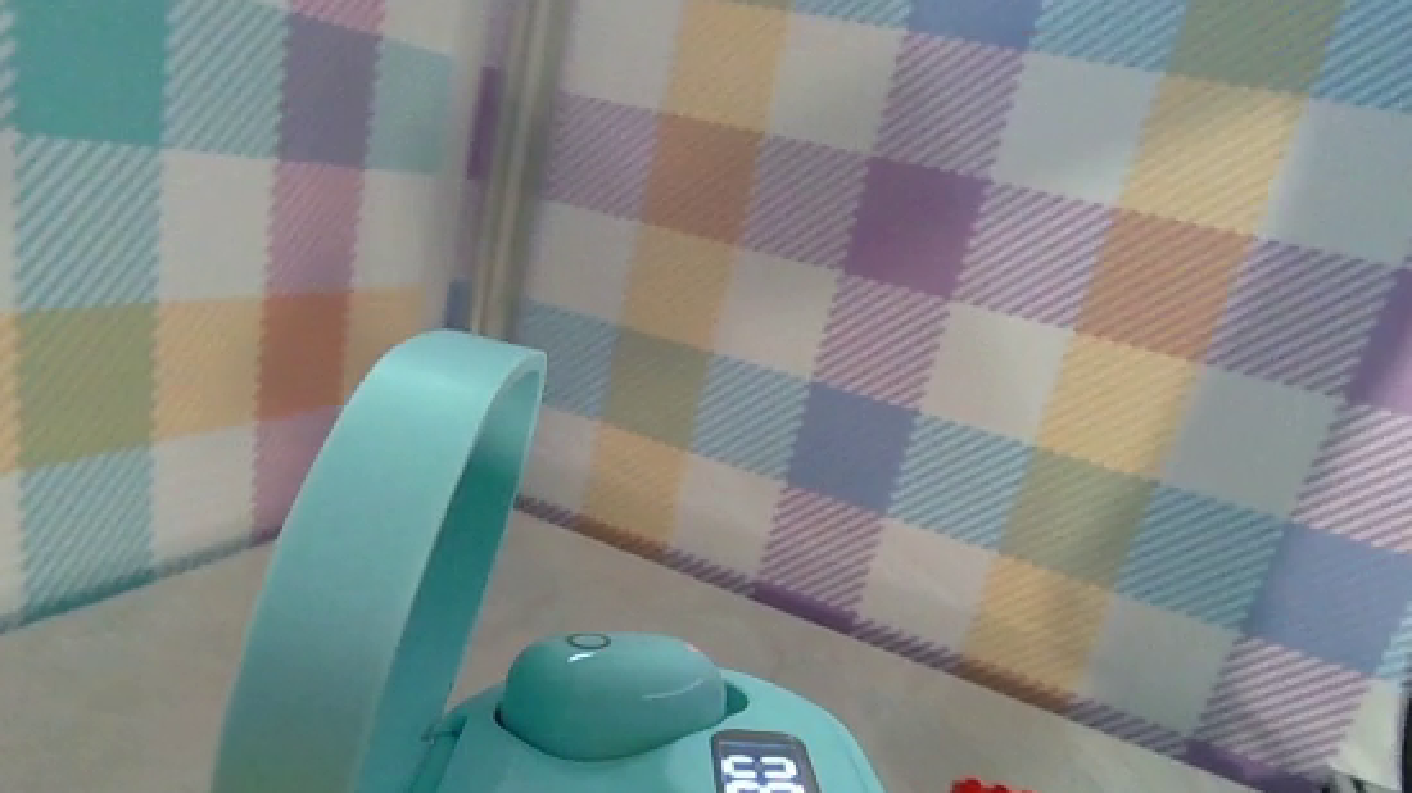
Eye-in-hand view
Question: Towing the earbud @ 586,694 and the lid away from the lens together, is the lid the trailing one?
Answer: yes

Question: If you pull the lid toward the centre of the photo, on which side of it are you, left or right?
Answer: right

Question: For someone standing behind the camera and looking the same way, is the lid to their right or left?
Answer: left

Question: First claim: the lid is nearer the camera than the earbud @ 586,694. Second claim: the earbud @ 586,694 is nearer the camera than the lid. Which is true, the first claim or the second claim?
Answer: the first claim

